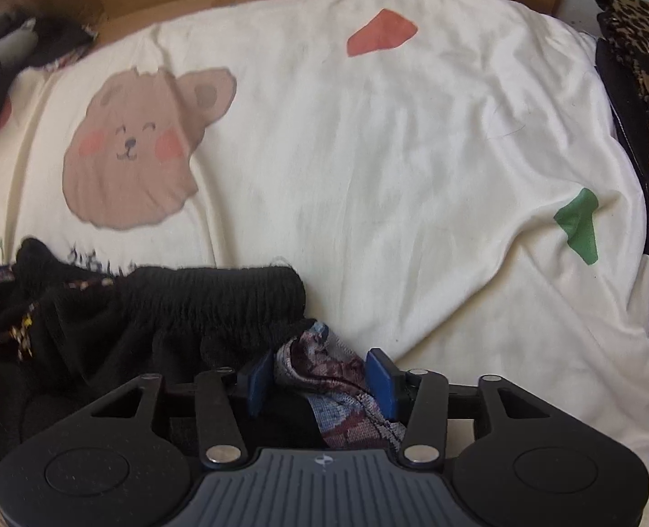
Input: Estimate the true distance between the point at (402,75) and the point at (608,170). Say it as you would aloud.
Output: seven inches
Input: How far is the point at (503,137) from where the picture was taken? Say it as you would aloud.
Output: eight inches
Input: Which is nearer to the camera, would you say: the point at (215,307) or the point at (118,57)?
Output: the point at (215,307)
